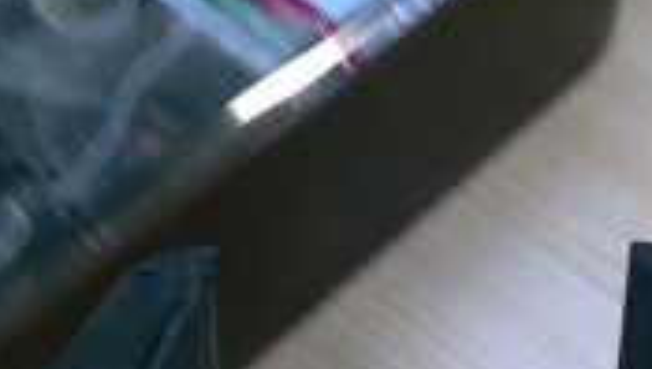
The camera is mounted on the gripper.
Which of the two, the spot at [16, 296] or the spot at [475, 307], is further from the camera?
the spot at [475, 307]
Which is nearer to us in this shot, the spot at [333, 285] or the spot at [106, 50]?
the spot at [106, 50]
quick q: the spot at [538, 318] under 7.9 cm from the cam? Return a boolean.
false
Which is closest to the camera between the spot at [471, 322] and the spot at [180, 180]?
the spot at [180, 180]
